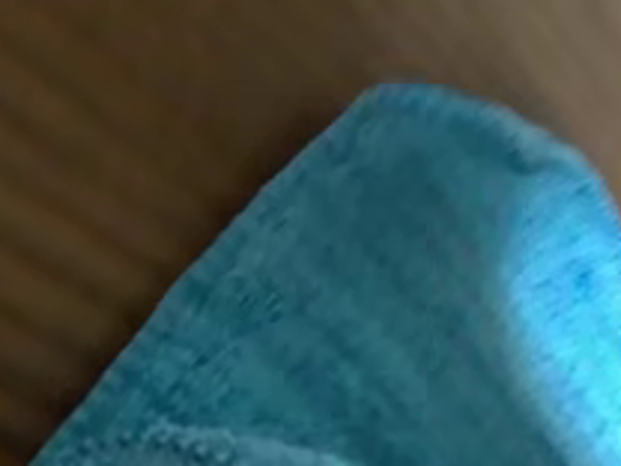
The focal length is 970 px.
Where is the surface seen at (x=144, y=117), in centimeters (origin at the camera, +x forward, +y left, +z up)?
(12.8, 2.0, 1.4)

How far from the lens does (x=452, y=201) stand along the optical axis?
15.5 centimetres

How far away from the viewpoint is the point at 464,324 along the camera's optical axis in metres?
0.16

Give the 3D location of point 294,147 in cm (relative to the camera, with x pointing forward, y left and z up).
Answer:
(14.3, 0.2, 1.2)

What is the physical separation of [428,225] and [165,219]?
4.4 cm

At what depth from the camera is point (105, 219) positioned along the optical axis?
0.12 metres

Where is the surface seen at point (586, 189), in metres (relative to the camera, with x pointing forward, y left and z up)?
(0.170, -0.050, 0.008)

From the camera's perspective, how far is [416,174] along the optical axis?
150 mm

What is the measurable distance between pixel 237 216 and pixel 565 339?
0.242 feet

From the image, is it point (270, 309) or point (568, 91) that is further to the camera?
point (568, 91)

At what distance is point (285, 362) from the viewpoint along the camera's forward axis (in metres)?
0.14

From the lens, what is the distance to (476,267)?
0.528 feet

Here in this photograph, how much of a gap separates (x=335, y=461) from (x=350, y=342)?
18mm

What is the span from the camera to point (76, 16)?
121 millimetres

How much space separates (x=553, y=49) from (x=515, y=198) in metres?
0.03

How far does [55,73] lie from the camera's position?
12.0cm

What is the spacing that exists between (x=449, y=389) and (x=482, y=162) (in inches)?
1.50

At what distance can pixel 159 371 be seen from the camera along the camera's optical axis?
0.419ft
